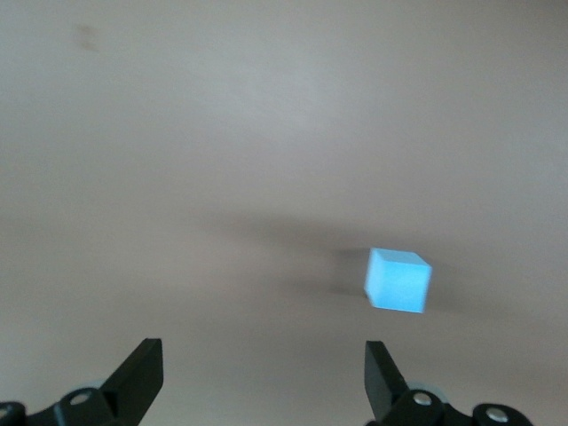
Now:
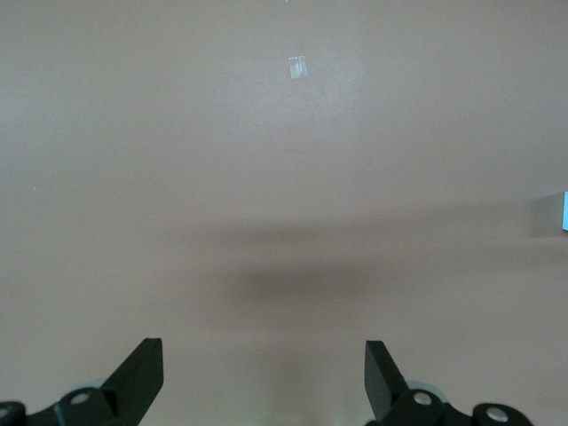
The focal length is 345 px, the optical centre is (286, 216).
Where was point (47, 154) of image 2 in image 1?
out of view
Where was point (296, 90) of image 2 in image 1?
[79, 69]
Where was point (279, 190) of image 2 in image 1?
[48, 180]
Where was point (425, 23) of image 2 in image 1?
[232, 25]
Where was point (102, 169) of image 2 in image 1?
out of view
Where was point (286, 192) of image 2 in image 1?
[56, 184]
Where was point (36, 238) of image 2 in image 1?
out of view
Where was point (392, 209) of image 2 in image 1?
[173, 229]
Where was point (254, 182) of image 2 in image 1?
[20, 165]
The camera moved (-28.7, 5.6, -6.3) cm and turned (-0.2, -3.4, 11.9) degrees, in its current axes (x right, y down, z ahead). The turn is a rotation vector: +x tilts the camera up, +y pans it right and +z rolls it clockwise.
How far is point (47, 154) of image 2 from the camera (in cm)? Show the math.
Match in image 1: out of view, so can't triangulate
Depth ≈ 55.0 cm
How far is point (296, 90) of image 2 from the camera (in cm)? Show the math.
Match in image 1: (79, 69)
Lens distortion: small
With the camera's turn undone = (79, 69) rotated by (0.2, 3.4, -11.9) degrees = (81, 115)
Shift in x = 81 − 296 = -215 px
Pixels from centre = 81 − 286 = -205 px
Depth = (focal length × move right − pixels from centre × move ahead) / shift = (345 × (-28.7) − (-205) × (-6.3)) / (-215) = (-9901.5 − 1291.5) / (-215) = -11193 / (-215) = 52.1 cm
